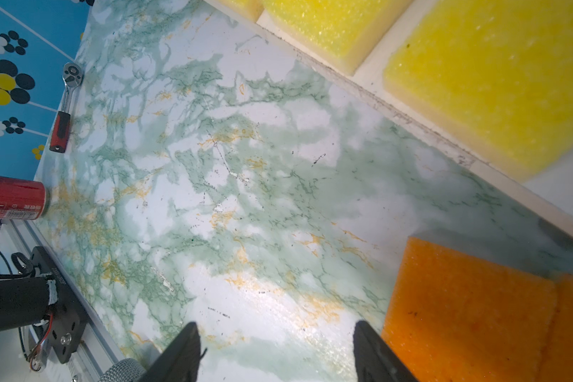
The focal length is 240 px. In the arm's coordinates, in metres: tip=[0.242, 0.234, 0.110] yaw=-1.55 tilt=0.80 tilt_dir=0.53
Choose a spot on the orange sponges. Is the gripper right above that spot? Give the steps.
Orange sponges: pixel (462, 323)
Where the gripper would land: (332, 293)
Error right in the picture ≈ 0.075 m
Error up in the picture ≈ -0.007 m
Picture right, in the arm's axes = (cos(yaw), sin(yaw)) = (cos(-1.55), sin(-1.55)) = (0.021, -1.000)
Picture up, in the arm's axes = (-sin(yaw), cos(yaw)) = (1.000, 0.021)
Move = error right × picture right + error up × picture up = 0.075 × (0.021, -1.000) + (-0.007) × (1.000, 0.021) = (-0.005, -0.075) m
Goal = tip + move = (0.242, 0.234) + (-0.005, -0.075) = (0.237, 0.159) m
Length of the move = √((-0.005)² + (-0.075)²) = 0.075 m
Lined up (within 0.02 m)? 0.075 ≥ 0.02, so no
